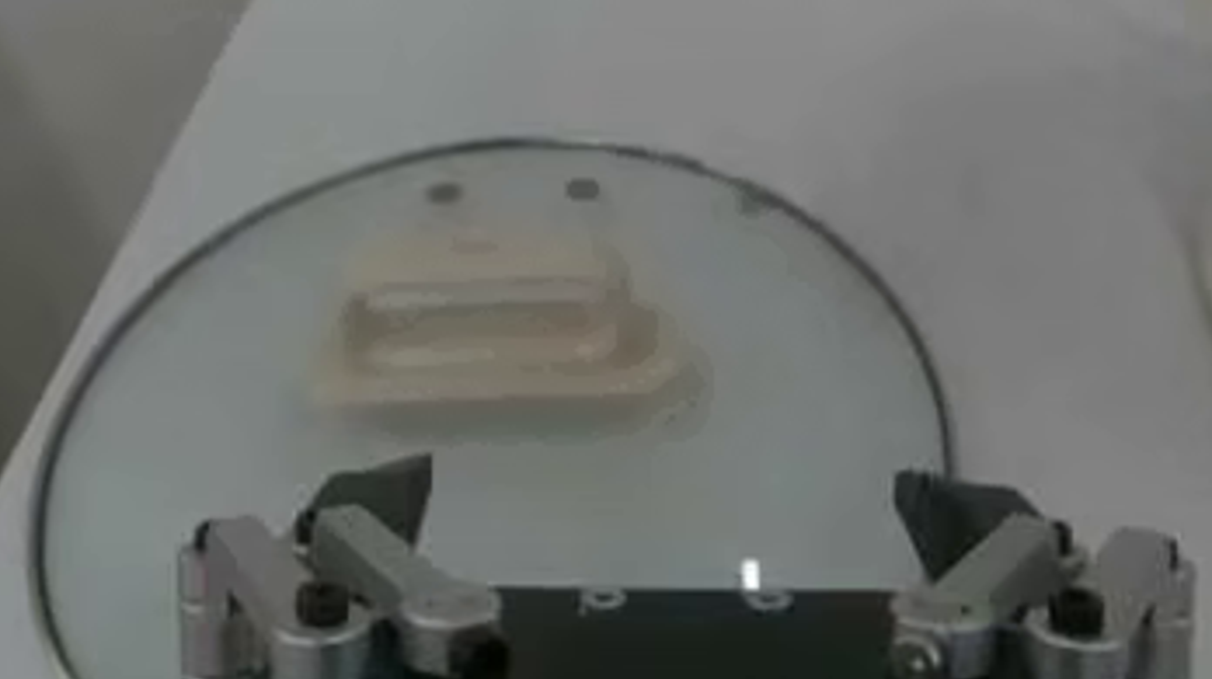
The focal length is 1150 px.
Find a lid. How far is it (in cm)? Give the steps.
Pixel: (555, 315)
Edge pixels: (32, 572), (886, 292)
Apparent size = √((886 − 32)² + (572 − 292)²) = 899 px
True size ≈ 27.9 cm
Distance from the camera = focal length × true size / apparent size = 1150 × 27.9 / 899 = 35.7 cm
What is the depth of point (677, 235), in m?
0.42
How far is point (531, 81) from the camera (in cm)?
50.7
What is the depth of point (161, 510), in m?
0.34
